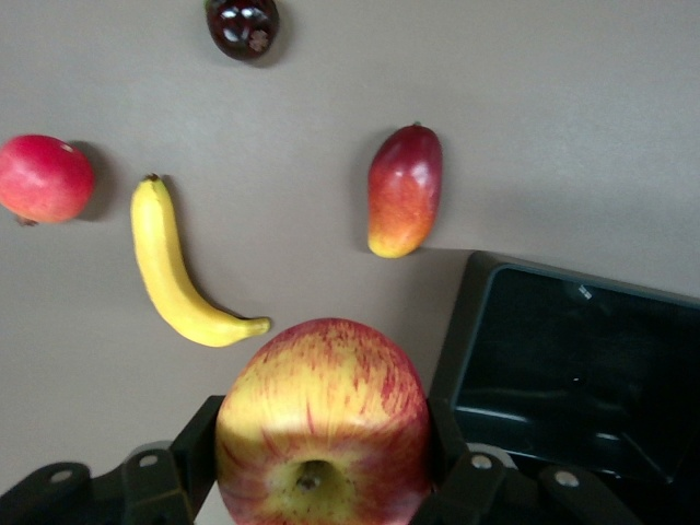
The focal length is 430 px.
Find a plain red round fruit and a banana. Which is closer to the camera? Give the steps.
Plain red round fruit: pixel (47, 177), depth: about 36.5 cm
Banana: pixel (186, 311), depth: about 42.2 cm
Compare the depths: 36.5 < 42.2
Closer: plain red round fruit
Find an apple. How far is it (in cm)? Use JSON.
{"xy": [324, 427], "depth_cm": 11.4}
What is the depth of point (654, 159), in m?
0.404
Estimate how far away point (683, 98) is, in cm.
39.0
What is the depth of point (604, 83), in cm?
38.9
